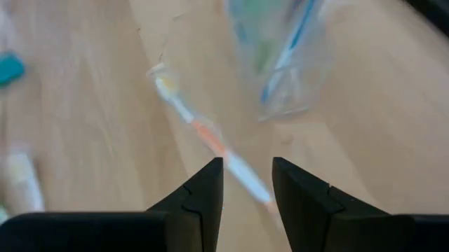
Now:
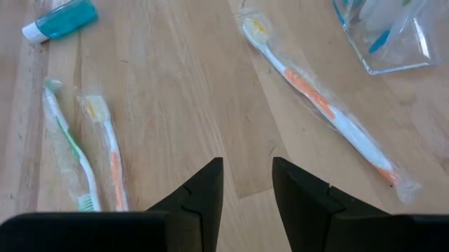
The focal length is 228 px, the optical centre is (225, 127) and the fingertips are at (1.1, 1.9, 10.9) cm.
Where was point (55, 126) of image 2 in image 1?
out of view
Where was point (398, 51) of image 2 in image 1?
[281, 99]
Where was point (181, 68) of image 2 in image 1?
[104, 120]
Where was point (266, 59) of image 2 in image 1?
[176, 112]
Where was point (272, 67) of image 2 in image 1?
[182, 119]
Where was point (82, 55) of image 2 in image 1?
[6, 113]
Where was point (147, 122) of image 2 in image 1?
[73, 175]
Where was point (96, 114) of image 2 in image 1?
[18, 174]
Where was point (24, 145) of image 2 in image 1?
out of view
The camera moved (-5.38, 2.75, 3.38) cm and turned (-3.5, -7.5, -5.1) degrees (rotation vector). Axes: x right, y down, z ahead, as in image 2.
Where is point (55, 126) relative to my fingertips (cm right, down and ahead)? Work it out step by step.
Match in image 1: out of view, so can't triangulate
Depth ≈ 24.3 cm
Right of the camera ≈ -18.5 cm
Down from the camera ≈ -0.1 cm
From the fingertips = (right, down, depth) − fingertips = (-18.5, -0.1, 24.3) − (1.1, 1.9, 10.9) = (-19.6, -2.0, 13.4) cm
Between the fingers? no
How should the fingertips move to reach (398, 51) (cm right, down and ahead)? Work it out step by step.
Match in image 1: (281, 99)
Lens distortion: small
Without the rotation = (281, 99) rotated by (3.5, 7.5, 5.1) degrees = (318, 90)
Parallax in x = 318 − 398 = -80 px
Pixels from centre = 318 − 225 = 93 px
Depth = (focal length × move right − pixels from centre × move ahead) / parallax = (228 × (-5.38) − 93 × 3.38) / (-80) = (-1226.64 − 314.34) / (-80) = -1540.98 / (-80) = 19.3 cm
Right of the camera ≈ 14.9 cm
Down from the camera ≈ -6.5 cm
From the fingertips = (right, down, depth) − fingertips = (14.9, -6.5, 19.3) − (1.1, 1.9, 10.9) = (13.8, -8.4, 8.4) cm
Between the fingers? no
